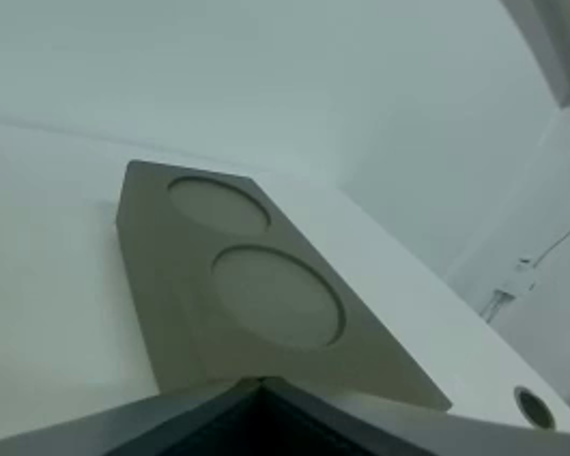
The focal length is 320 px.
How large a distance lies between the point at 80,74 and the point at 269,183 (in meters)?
0.317

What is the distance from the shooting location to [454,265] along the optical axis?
4.328ft

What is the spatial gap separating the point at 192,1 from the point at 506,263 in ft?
5.440

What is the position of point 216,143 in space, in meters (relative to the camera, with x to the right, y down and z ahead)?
(-0.108, -0.135, 0.496)

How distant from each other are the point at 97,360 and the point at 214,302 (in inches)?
3.27

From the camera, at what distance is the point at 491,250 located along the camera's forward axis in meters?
1.335

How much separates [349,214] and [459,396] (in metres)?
0.358

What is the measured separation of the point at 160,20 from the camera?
0.352 m

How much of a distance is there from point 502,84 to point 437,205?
15.41 inches

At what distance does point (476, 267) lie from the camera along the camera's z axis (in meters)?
1.374

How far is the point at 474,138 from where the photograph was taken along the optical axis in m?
0.843

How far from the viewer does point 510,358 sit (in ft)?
1.235

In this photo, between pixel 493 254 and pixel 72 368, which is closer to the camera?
pixel 72 368

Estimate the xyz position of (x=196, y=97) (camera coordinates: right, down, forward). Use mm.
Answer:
(-126, -189, 438)

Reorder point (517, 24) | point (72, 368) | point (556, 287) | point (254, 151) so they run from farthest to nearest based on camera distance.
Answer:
point (556, 287) → point (517, 24) → point (254, 151) → point (72, 368)

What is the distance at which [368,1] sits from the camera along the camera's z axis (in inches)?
18.46

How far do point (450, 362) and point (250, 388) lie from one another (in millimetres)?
302

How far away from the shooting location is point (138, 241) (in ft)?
0.668

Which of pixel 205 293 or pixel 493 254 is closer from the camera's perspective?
pixel 205 293

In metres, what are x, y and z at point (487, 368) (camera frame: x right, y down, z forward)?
(0.238, 0.164, 0.333)

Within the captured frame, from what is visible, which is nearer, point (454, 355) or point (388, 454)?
point (388, 454)

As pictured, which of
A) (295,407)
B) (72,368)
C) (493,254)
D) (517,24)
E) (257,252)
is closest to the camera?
(295,407)

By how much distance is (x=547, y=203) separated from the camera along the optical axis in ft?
4.179
